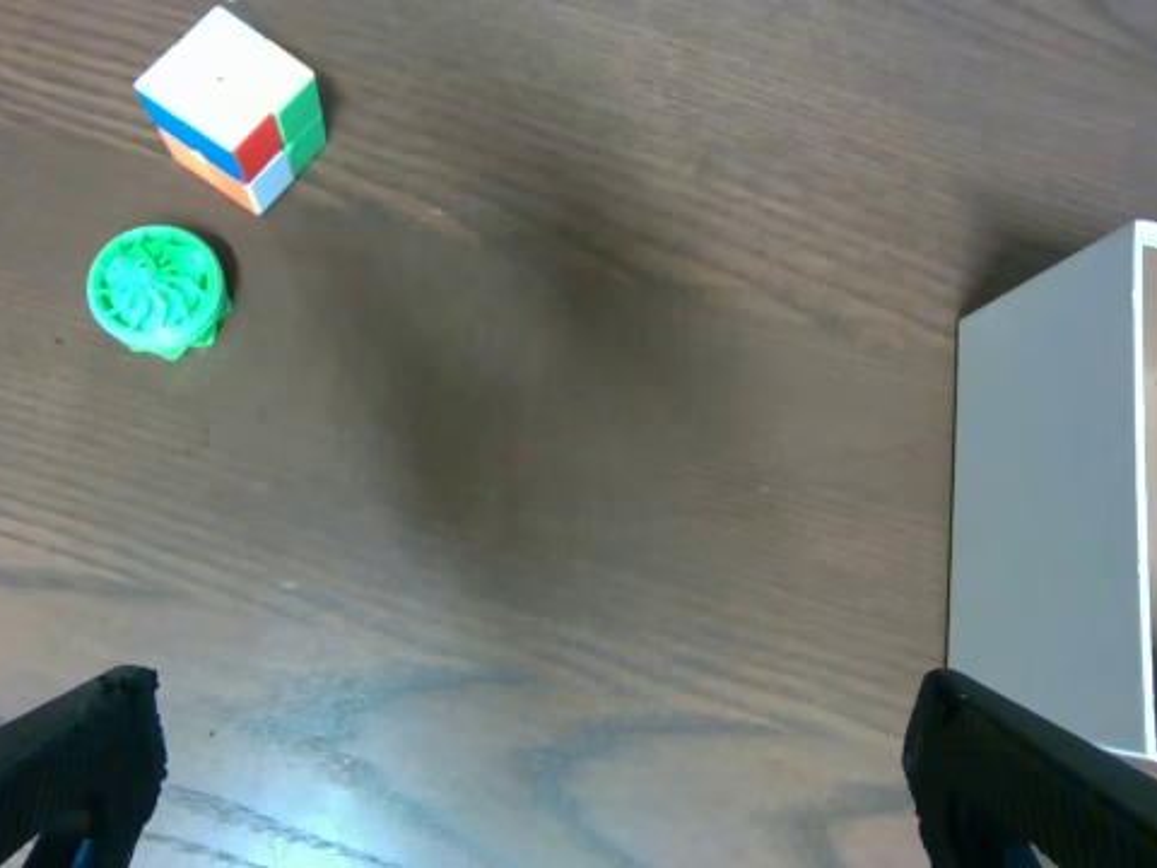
Suppose two copies of the green round toy slid sideways at the same speed in opposite directions. Which way, right or left, is the one that exits the photo last going?
Right

Suppose two grippers wait at opposite side edges of the image. Which one, right or left, has the longer reach to the colourful cube near (225, 92)?
Right

